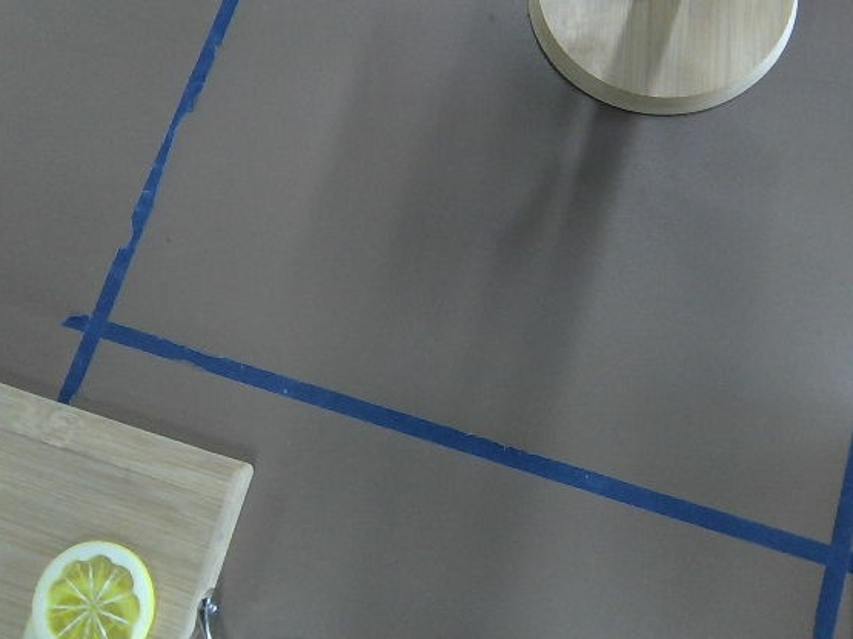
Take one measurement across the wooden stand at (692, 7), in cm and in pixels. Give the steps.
Physical size ≈ 14.8 cm
Opposite edges: (529, 7), (796, 7)
Apparent size = 796 − 529 = 267 px
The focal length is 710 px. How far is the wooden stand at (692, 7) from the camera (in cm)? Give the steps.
Distance = focal length × physical size / apparent size = 710 × 14.8 / 267 = 39.4 cm
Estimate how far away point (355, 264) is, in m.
0.39
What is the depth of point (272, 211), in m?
0.40
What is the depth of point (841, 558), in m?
0.34
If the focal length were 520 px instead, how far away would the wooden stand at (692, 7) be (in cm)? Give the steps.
Distance = focal length × physical size / apparent size = 520 × 14.8 / 267 = 28.8 cm
